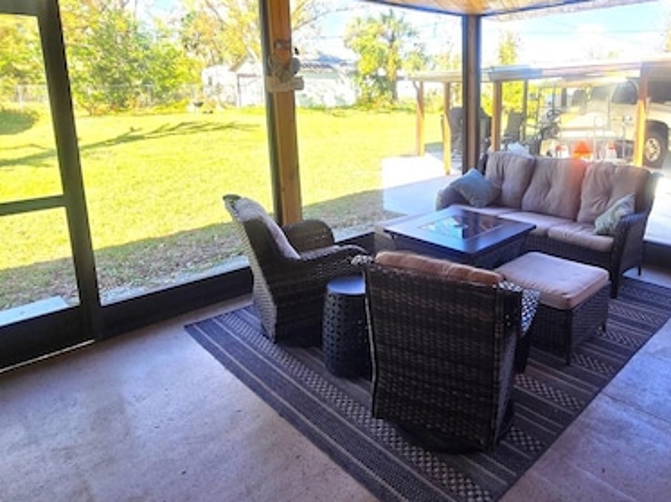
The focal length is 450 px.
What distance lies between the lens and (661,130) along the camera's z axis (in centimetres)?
399

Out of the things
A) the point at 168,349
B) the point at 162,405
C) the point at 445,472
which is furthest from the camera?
the point at 168,349

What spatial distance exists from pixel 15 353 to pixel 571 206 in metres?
4.21

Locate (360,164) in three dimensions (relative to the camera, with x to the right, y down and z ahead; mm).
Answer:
(328, -1020, 5133)

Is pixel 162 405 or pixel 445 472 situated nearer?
pixel 445 472

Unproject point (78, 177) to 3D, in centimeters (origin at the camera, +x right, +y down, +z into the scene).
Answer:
(-160, -52, 324)

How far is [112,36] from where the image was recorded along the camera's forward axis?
126 inches

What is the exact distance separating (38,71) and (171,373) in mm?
1998

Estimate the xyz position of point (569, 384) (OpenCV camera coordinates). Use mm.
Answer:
(1328, 740, 2456)

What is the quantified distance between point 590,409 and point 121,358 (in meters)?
2.81

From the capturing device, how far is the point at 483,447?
6.82ft

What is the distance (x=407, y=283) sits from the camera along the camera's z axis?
75.2 inches

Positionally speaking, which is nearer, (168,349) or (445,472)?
(445,472)

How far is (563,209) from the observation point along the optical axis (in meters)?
3.83

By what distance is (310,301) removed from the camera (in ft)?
10.1

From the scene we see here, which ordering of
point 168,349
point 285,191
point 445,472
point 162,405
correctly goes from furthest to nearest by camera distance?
point 285,191, point 168,349, point 162,405, point 445,472

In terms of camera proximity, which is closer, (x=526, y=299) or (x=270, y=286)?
(x=526, y=299)

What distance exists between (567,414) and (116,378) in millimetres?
2550

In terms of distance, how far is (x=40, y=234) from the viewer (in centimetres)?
330

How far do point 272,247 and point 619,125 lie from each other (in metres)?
4.08

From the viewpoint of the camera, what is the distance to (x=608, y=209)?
3343 millimetres

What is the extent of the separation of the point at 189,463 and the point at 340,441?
0.67 m

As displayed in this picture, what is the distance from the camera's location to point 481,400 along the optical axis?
6.54 ft
